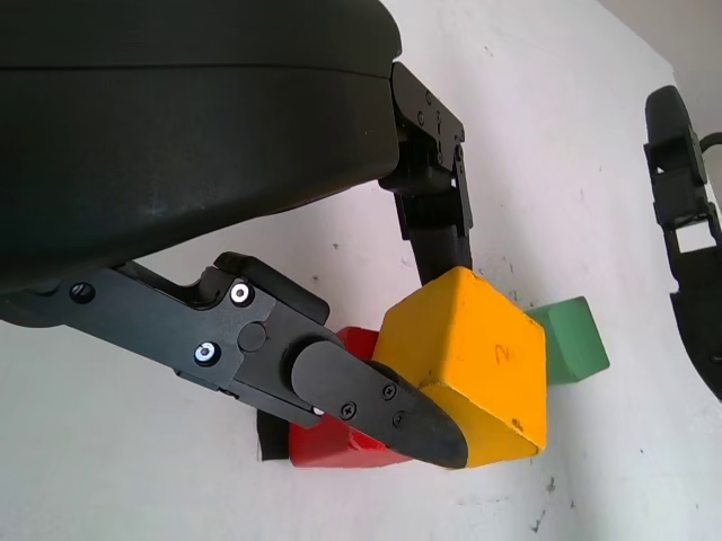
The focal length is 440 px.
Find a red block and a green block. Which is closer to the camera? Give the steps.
Red block: pixel (332, 444), depth ≈ 16.4 cm
Green block: pixel (575, 348), depth ≈ 26.4 cm
Compare the depths: 16.4 < 26.4
Closer: red block
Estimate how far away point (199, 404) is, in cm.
18.0
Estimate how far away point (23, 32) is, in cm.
4.5
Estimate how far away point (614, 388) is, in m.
0.369
